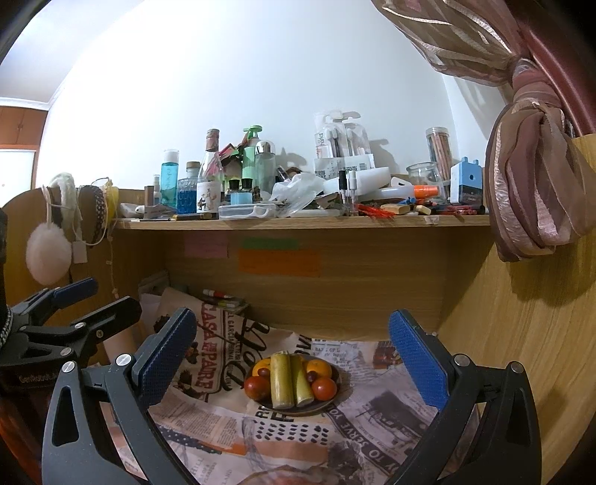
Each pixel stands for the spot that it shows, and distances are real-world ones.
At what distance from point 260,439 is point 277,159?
583 mm

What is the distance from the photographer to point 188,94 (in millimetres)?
564

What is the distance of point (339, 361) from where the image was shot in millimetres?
505

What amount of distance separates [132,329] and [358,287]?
55.8 cm

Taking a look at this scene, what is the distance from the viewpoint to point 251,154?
1.481 ft

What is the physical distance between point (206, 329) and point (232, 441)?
275 millimetres

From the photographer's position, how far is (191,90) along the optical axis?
0.560 metres

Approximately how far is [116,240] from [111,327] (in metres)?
0.466

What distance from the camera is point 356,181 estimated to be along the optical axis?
31.0cm

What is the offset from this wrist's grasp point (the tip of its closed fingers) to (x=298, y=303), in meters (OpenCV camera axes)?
(0.017, 0.103, 0.429)

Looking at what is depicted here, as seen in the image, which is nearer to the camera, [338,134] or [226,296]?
[338,134]

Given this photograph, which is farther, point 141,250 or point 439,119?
point 141,250

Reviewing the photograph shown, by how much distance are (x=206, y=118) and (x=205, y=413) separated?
721mm

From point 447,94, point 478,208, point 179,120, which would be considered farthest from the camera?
point 179,120

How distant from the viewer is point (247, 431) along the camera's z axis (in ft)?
0.937

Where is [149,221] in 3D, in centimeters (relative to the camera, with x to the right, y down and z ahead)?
(-27.5, -5.0, 38.2)

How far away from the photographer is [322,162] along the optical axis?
43.7 cm

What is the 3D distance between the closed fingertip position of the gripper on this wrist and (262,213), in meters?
0.211

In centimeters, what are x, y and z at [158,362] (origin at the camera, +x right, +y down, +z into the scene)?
(-5.0, 4.3, 6.7)

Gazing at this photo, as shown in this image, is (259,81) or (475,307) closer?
(475,307)

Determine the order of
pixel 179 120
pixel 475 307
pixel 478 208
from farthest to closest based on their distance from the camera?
pixel 179 120 > pixel 475 307 > pixel 478 208

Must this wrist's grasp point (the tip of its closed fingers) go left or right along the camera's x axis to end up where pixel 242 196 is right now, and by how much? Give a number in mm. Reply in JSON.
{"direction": "left", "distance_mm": 77}

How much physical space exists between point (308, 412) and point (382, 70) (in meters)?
0.788

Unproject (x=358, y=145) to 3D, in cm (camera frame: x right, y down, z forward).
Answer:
(14.2, -21.4, 43.7)

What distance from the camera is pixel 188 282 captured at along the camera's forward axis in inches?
24.67

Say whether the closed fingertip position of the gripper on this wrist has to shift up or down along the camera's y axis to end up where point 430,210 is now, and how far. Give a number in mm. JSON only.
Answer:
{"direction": "up", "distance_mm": 86}

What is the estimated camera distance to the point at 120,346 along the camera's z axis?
37.0cm
